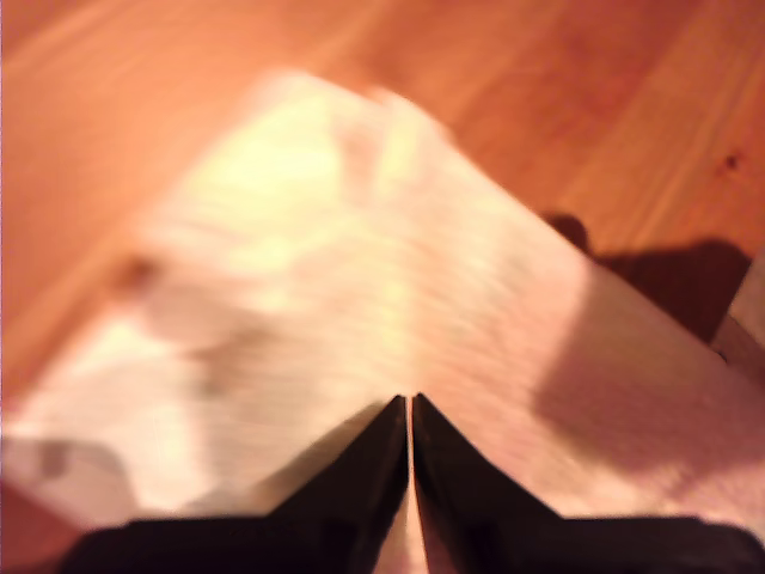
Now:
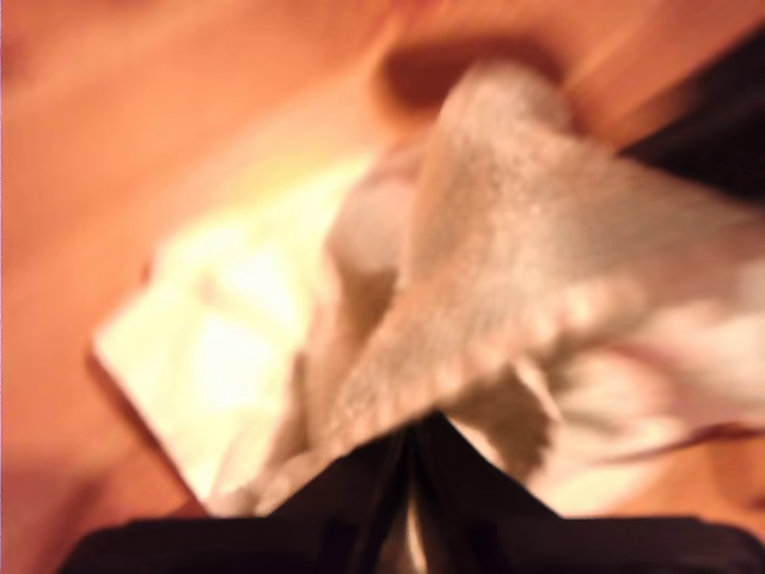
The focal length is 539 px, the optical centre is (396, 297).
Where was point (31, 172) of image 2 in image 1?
out of view
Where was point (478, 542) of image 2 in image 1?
on the gripper
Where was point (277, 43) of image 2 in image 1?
out of view
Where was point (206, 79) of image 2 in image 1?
out of view
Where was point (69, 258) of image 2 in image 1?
out of view
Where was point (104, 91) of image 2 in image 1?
out of view
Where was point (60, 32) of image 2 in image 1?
out of view
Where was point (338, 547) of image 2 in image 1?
on the gripper
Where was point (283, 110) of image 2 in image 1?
[39, 51]
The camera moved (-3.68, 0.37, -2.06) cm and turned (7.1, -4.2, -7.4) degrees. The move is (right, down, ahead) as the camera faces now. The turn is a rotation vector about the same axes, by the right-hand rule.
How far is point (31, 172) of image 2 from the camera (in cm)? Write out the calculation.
Match in image 1: out of view, so can't triangulate
Depth ≈ 14.4 cm
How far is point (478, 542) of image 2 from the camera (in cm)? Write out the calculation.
Match in image 1: it moves with the camera, so can't triangulate
Depth ≈ 6.5 cm
